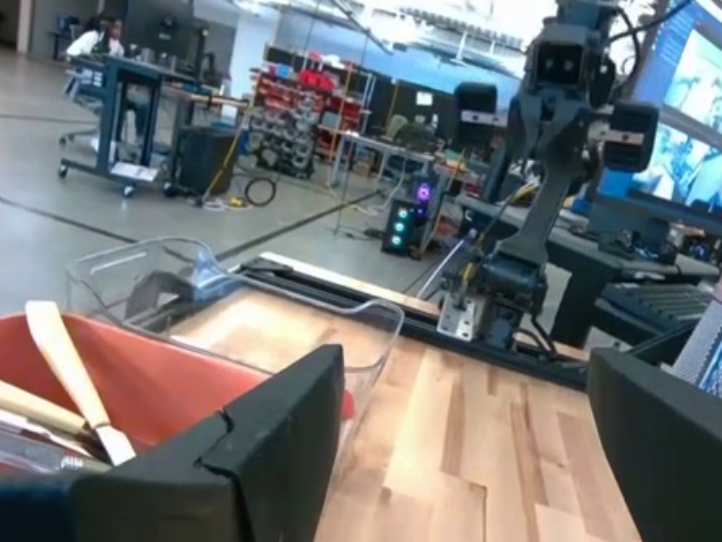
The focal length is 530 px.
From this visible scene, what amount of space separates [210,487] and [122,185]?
459.7cm

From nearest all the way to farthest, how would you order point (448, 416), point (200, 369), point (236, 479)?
1. point (236, 479)
2. point (200, 369)
3. point (448, 416)

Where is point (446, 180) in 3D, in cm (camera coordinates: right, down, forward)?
(74.8, -77.5, 447.8)

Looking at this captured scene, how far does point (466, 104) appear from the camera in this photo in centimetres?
50.6

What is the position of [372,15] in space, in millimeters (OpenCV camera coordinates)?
(117, -2384, 4919)

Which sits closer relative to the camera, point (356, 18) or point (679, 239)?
point (679, 239)

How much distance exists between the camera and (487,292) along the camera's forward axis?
2.317ft

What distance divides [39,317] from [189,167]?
13.991 feet

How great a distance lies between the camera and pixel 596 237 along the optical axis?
108.3cm

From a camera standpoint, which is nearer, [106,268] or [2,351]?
[2,351]

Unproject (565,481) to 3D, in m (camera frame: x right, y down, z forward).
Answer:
(0.196, 0.202, 0.481)

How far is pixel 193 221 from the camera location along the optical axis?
3.862 meters

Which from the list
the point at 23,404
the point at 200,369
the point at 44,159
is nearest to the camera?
the point at 23,404

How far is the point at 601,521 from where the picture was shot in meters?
0.434

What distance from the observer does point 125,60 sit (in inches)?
150.81

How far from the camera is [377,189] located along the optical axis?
17.942 ft

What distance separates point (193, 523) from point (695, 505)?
65mm

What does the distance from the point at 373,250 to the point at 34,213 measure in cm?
224.4

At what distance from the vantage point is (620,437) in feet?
0.289

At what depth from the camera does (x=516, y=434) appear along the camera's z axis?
0.547m

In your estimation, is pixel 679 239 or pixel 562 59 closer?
pixel 562 59

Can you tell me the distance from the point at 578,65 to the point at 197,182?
4317mm

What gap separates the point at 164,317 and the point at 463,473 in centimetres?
34.9
